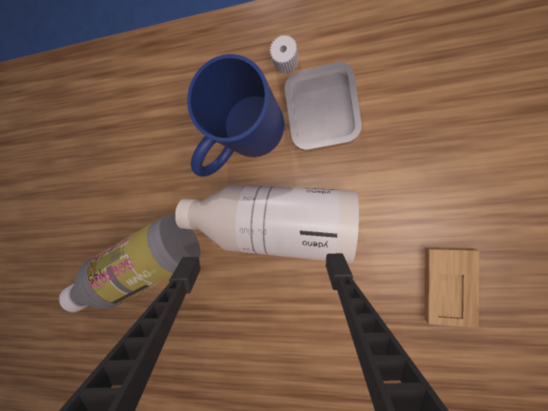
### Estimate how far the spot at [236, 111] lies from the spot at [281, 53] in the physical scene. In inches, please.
2.8 inches

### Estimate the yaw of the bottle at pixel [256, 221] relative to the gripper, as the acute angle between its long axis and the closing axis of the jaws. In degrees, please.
5°

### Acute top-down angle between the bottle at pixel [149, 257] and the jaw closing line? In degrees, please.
26°

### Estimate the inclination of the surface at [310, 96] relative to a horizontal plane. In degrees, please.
0°

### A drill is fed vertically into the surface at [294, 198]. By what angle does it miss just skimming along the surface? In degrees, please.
44°

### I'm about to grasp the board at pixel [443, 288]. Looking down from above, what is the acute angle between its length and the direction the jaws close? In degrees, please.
89°

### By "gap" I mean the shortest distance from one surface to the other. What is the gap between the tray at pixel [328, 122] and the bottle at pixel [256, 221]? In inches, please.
1.6 inches

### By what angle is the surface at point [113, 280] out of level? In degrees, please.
12°

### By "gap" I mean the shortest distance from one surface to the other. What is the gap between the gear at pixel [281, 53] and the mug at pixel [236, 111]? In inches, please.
1.1 inches

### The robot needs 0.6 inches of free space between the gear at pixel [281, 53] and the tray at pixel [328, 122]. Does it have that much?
no

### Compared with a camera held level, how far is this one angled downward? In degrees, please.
79°

